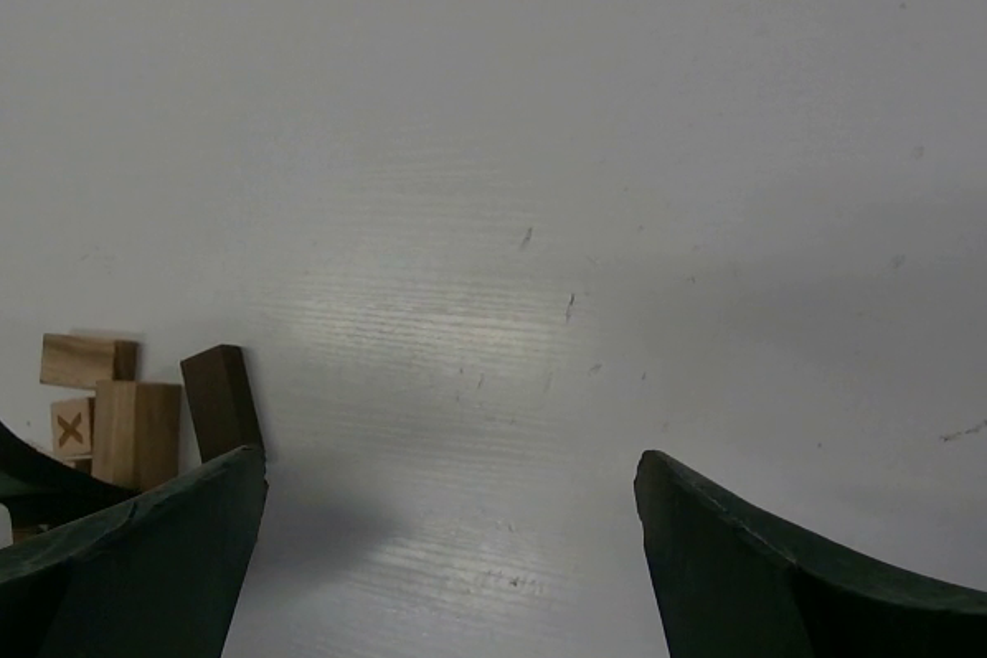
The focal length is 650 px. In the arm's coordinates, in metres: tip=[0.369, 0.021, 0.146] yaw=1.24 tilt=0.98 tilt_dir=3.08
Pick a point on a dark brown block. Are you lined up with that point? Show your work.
Dark brown block: at (215, 373)
Going straight down, the gripper lands at: (581, 442)
Offset right in the image ~ -0.183 m
Offset up in the image ~ 0.032 m
Image right, in the arm's axes = (cos(yaw), sin(yaw)) = (cos(1.24), sin(1.24)) = (0.325, 0.946)
Image up, in the arm's axes = (-sin(yaw), cos(yaw)) = (-0.946, 0.325)
Move = offset right * image right + offset up * image up = -0.183 * (0.325, 0.946) + 0.032 * (-0.946, 0.325) = (-0.090, -0.163) m
New position = tip + move = (0.369, 0.021) + (-0.090, -0.163) = (0.279, -0.142) m
Distance to move = sqrt((-0.090)**2 + (-0.163)**2) = 0.186 m
Lined up (within 0.02 m)? 0.186 >= 0.02, so no
